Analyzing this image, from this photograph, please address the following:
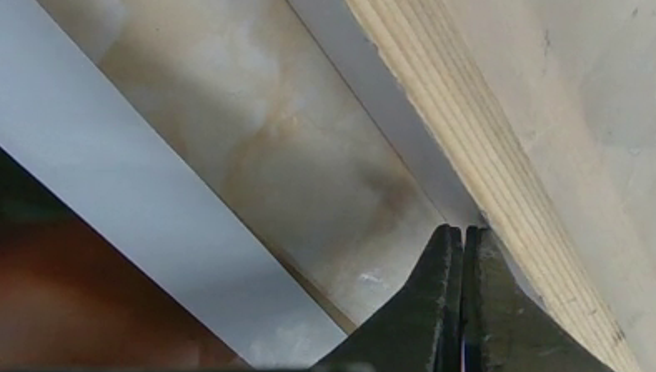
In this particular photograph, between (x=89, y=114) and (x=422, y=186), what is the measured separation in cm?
7.0

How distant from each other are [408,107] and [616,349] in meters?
0.091

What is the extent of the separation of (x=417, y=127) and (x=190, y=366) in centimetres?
6.1

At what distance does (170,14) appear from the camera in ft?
0.381

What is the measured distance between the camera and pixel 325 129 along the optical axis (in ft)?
0.451

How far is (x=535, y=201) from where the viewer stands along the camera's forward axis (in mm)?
146

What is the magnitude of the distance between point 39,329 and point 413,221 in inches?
2.89

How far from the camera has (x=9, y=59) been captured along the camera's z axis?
0.335 ft

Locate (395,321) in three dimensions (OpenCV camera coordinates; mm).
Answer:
(9, 18, 95)

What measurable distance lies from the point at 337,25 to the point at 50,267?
6.0 centimetres

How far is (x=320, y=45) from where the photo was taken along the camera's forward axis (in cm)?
13.1

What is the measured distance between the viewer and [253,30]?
12.4 cm

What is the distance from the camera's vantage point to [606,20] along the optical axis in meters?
0.169

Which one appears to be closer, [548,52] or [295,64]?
[295,64]

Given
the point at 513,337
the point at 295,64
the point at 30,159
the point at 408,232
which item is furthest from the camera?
the point at 408,232

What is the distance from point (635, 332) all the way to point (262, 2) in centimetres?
16.7

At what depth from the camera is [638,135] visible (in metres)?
0.191

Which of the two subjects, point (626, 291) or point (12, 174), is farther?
point (626, 291)

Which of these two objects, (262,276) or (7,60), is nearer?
(7,60)

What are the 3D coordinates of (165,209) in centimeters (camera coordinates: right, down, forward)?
(-2.5, 0.3, 12.0)

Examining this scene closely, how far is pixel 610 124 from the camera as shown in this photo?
18.3cm

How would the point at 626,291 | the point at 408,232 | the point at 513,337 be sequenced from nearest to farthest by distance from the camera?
1. the point at 513,337
2. the point at 408,232
3. the point at 626,291

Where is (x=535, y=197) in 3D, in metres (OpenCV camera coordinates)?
(0.043, 0.003, 0.146)
